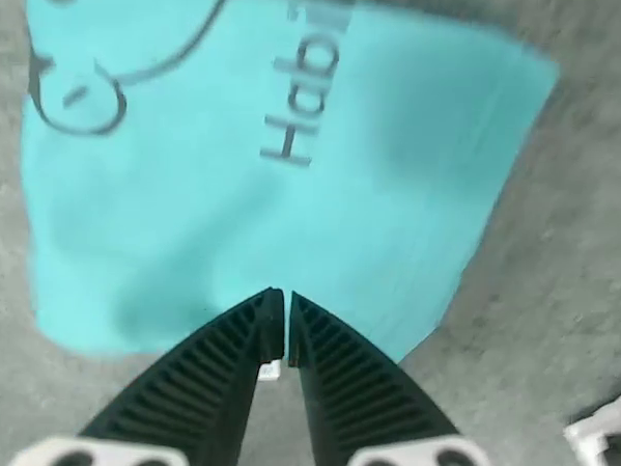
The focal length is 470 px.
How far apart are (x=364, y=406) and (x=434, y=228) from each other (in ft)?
0.399

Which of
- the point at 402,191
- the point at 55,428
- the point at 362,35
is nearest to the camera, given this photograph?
the point at 362,35

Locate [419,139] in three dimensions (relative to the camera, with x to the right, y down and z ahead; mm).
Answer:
(42, -36, 180)

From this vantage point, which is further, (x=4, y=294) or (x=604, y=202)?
(x=4, y=294)

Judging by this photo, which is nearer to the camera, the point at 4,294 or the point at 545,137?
the point at 545,137

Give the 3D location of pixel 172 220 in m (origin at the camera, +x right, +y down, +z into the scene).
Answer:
(-0.058, -0.005, 0.198)

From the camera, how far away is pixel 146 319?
0.220 m

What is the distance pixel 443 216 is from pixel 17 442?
0.887 feet

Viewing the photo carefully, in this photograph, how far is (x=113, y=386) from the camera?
0.249 meters

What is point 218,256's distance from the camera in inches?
7.90

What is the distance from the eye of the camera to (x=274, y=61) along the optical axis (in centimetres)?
17.0

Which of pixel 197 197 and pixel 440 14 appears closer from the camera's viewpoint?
pixel 440 14

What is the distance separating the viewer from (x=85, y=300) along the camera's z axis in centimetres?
21.7

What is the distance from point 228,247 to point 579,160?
146 millimetres

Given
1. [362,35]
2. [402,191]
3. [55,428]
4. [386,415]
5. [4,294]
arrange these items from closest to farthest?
[386,415] < [362,35] < [402,191] < [4,294] < [55,428]

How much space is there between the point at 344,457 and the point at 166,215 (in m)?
0.143

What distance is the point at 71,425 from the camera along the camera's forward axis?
0.865ft

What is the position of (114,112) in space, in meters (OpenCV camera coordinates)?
(-0.075, -0.046, 0.181)

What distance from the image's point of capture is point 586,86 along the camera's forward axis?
0.173m

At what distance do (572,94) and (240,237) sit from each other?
140 millimetres

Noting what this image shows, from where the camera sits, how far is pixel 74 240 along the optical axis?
20.5 cm

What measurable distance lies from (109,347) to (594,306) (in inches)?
8.99

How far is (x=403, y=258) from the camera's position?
0.203 metres
